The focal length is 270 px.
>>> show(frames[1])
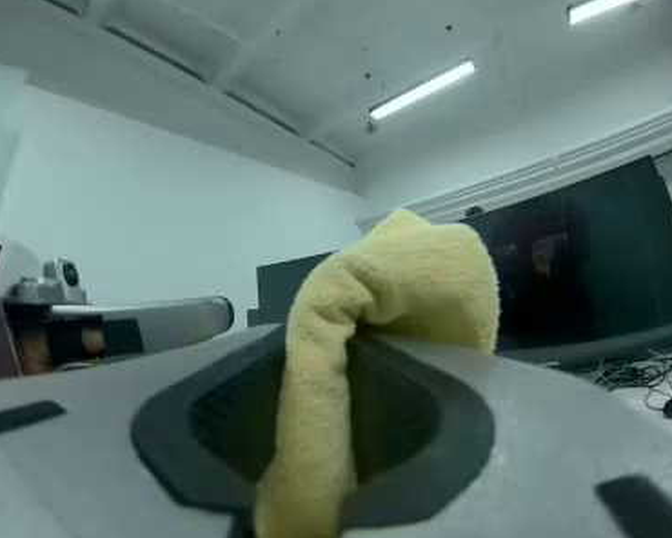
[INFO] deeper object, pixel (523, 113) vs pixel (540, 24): pixel (523, 113)
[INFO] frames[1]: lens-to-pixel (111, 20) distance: 4.7 ft
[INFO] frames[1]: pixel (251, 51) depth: 6.8 ft
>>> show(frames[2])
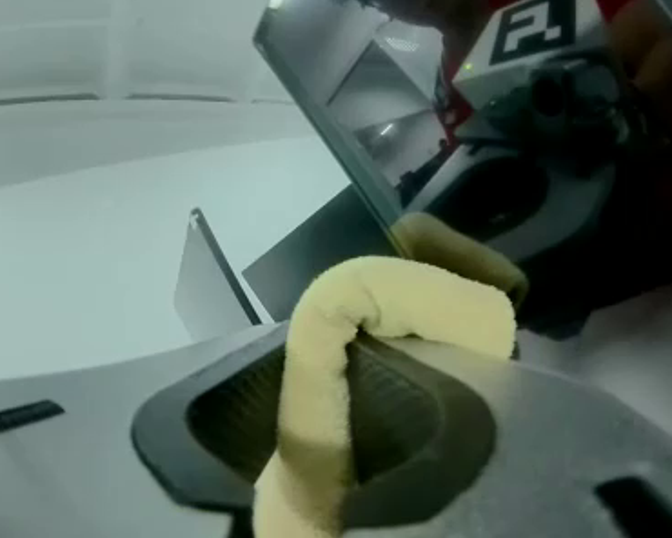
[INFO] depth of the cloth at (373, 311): 0.3 ft
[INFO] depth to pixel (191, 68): 6.9 ft
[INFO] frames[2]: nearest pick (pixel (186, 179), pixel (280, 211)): pixel (186, 179)
